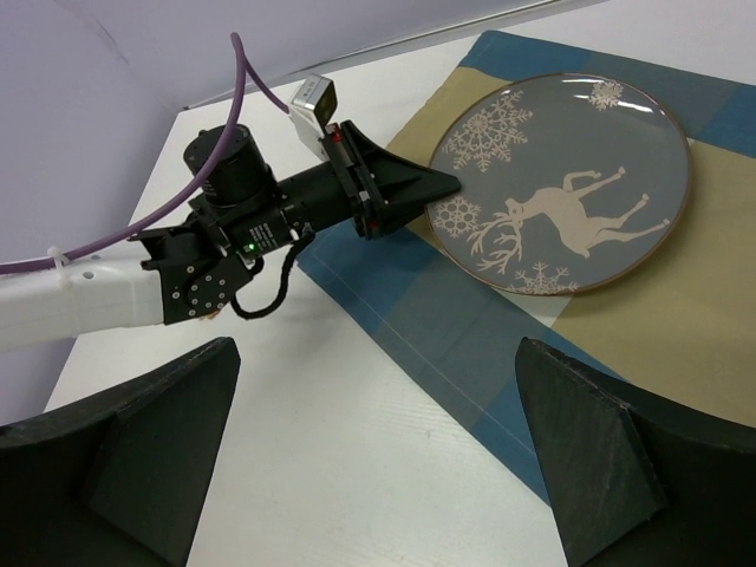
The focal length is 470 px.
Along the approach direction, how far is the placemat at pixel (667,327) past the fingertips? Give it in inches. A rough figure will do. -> approx. 5 inches
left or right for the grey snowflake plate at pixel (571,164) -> right
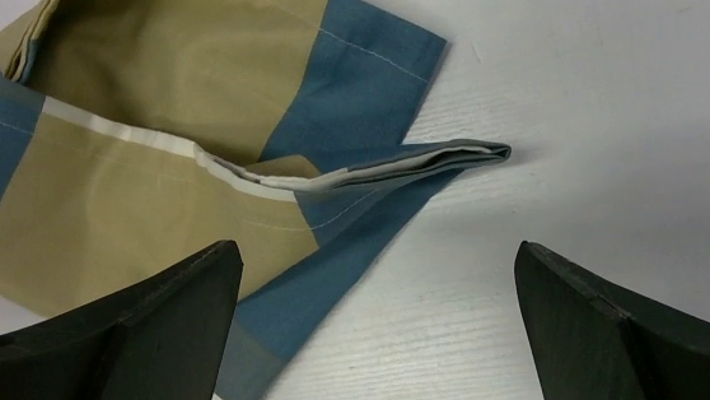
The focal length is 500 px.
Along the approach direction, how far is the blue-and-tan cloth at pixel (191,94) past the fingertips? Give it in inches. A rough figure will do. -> approx. 5 inches
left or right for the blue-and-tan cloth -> left
